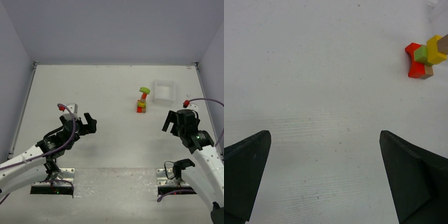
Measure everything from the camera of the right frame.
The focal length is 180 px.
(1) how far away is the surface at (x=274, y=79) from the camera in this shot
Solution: The distance from the camera to the surface at (x=274, y=79) is 29.4 centimeters.
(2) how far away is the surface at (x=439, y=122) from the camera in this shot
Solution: The distance from the camera to the surface at (x=439, y=122) is 42.2 centimeters.
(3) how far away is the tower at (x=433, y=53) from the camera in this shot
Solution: The distance from the camera to the tower at (x=433, y=53) is 37.5 centimeters.
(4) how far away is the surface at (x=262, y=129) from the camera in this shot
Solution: The distance from the camera to the surface at (x=262, y=129) is 26.8 centimeters.
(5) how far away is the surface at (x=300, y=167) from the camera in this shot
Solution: The distance from the camera to the surface at (x=300, y=167) is 27.6 centimeters.
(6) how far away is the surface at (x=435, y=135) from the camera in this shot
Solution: The distance from the camera to the surface at (x=435, y=135) is 40.7 centimeters.
